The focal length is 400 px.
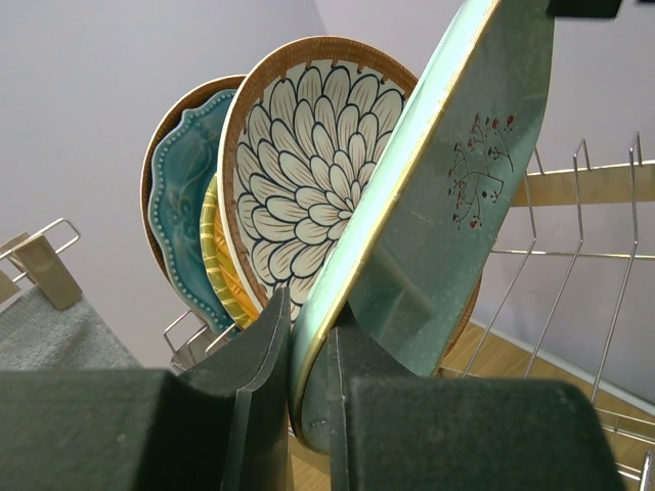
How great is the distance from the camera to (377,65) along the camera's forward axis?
0.26 metres

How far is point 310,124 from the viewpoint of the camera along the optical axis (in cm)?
24.8

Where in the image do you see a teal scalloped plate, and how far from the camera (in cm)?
[184, 215], 25.8 cm

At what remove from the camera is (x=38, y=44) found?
45.4 cm

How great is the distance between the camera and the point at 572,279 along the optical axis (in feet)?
1.72

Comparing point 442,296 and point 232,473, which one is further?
point 442,296

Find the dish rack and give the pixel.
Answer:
[573, 256]

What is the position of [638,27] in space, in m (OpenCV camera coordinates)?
(0.249, -0.181, 0.321)

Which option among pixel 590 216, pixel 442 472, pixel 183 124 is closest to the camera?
pixel 442 472

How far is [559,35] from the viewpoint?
0.37 m

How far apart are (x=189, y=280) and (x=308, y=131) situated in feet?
0.39

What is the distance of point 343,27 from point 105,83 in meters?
0.34

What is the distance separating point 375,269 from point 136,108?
19.81 inches

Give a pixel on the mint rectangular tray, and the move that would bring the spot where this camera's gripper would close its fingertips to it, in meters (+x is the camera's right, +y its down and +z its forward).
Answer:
(450, 205), offset (0.060, -0.039, 0.030)

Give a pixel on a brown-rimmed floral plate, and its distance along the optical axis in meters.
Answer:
[317,153], 0.251 meters

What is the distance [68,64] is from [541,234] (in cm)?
62.7

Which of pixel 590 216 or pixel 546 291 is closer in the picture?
pixel 590 216

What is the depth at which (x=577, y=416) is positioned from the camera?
0.03 metres

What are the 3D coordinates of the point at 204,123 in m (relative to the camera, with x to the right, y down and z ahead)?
(-0.087, -0.088, 0.275)

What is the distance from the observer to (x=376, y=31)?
0.54 meters

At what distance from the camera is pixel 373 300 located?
0.505 feet
